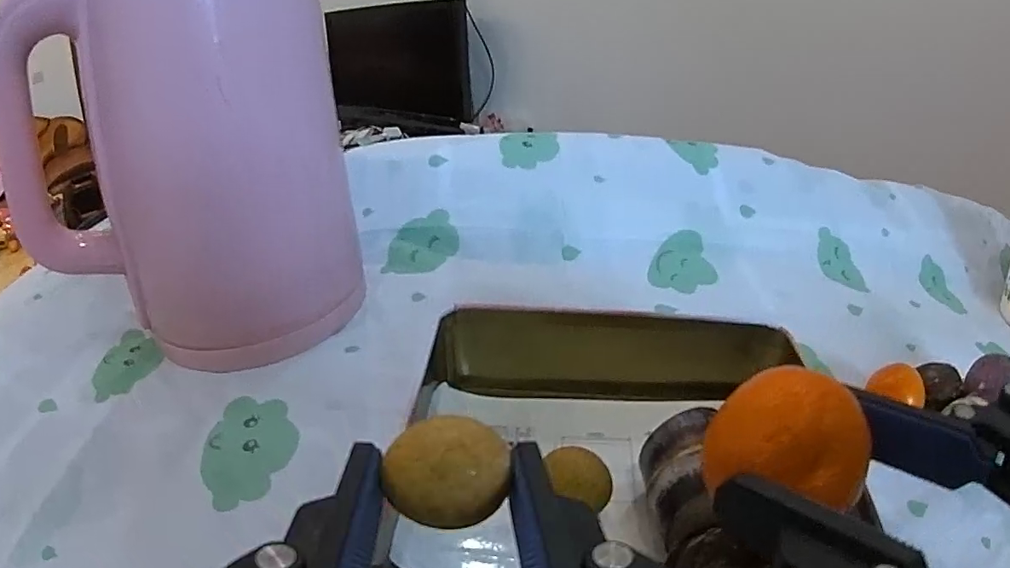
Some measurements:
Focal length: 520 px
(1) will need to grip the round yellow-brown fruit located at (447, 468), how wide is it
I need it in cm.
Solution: Roughly 2.7 cm.
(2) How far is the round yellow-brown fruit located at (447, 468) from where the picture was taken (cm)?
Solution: Its depth is about 10.6 cm.
